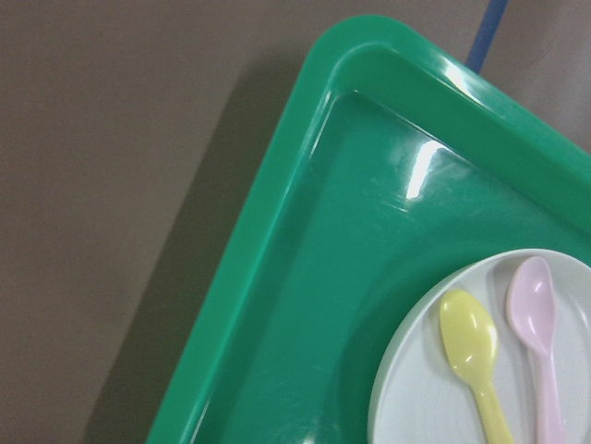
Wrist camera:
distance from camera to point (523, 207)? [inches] About 10.5 inches from the camera.
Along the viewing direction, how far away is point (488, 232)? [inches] Close to 10.2 inches.
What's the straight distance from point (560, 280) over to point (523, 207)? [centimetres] Straight line: 4.6 centimetres.
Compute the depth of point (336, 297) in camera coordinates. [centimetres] Maybe 22.8 centimetres.
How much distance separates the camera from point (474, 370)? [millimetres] About 240 millimetres.
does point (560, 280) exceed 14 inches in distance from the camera no
